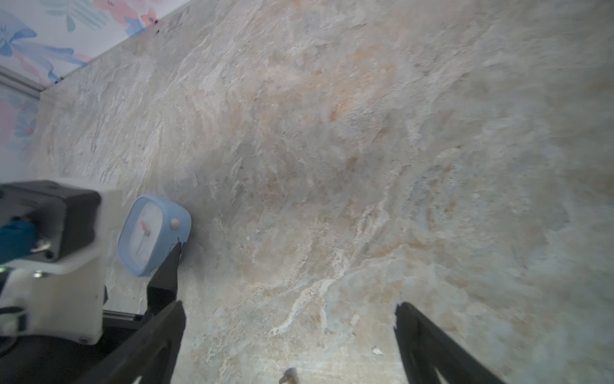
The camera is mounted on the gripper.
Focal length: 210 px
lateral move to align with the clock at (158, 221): 0.173 m to the left
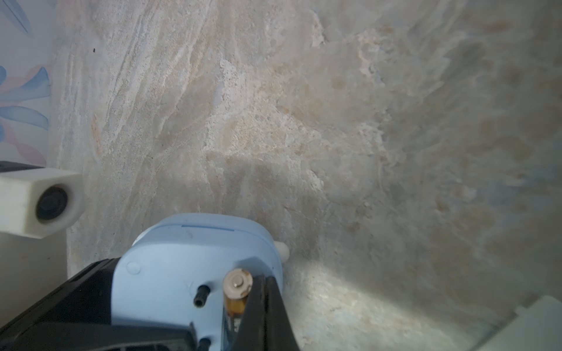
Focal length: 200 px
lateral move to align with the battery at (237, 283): 0.014 m to the left
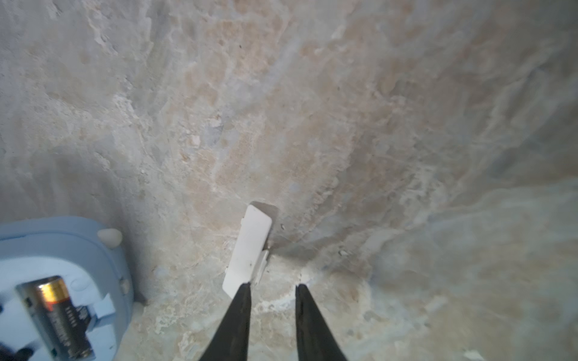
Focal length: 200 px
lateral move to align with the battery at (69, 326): 0.116 m to the left
